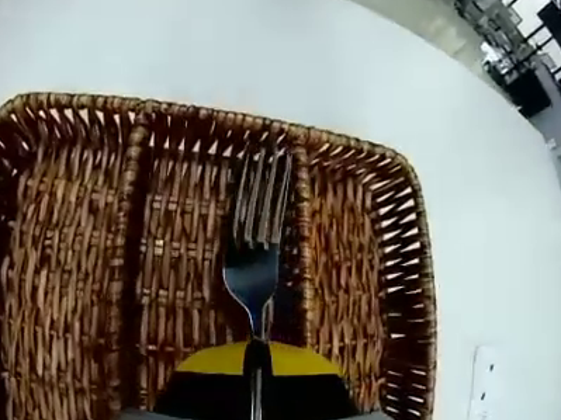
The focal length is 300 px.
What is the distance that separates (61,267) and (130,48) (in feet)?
0.606

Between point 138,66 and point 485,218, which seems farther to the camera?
point 485,218

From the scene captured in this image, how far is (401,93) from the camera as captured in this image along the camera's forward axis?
312 millimetres

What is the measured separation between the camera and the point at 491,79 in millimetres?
2835

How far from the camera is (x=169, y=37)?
0.710ft

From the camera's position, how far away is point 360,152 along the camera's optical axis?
177mm

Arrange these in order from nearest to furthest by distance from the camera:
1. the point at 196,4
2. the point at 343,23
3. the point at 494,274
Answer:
the point at 196,4
the point at 494,274
the point at 343,23

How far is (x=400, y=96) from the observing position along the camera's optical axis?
0.308 m

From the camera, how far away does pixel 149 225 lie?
0.145m

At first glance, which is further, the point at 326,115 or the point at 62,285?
the point at 326,115

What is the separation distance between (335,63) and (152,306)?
0.912 ft

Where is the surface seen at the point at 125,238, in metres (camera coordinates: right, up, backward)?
(-0.069, -0.013, -0.119)

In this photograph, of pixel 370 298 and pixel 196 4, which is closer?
pixel 370 298

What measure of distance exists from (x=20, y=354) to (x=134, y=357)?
67 millimetres

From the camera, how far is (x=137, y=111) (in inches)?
5.07

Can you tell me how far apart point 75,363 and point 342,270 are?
0.166m

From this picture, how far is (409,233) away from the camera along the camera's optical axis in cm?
18.6

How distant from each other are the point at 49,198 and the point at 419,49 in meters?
0.502

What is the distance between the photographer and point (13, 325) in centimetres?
9.9

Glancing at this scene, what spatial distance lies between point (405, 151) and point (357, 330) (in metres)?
0.186

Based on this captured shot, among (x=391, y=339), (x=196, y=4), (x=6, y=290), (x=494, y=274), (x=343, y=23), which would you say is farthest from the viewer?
(x=343, y=23)

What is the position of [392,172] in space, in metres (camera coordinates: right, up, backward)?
(0.077, 0.026, -0.191)

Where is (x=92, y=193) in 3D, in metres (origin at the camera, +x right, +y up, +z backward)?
(-0.104, 0.010, -0.141)
